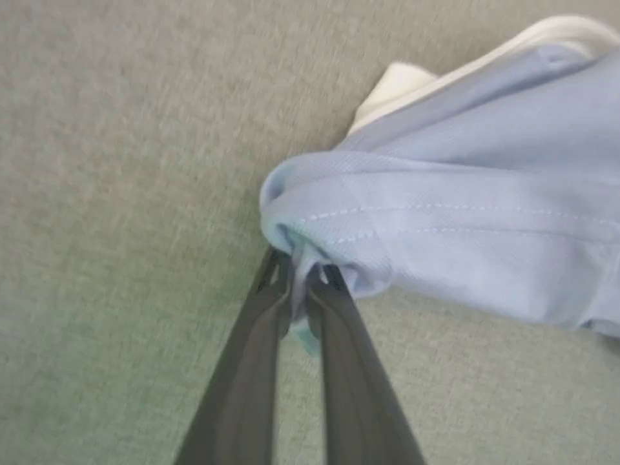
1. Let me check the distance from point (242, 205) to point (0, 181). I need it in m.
about 0.07 meters
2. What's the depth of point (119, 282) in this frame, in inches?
about 4 inches
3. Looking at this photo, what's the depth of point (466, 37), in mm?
about 152 millimeters
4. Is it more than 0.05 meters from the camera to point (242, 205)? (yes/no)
yes
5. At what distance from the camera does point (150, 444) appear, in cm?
about 10 centimeters
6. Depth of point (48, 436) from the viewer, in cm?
about 9 centimeters
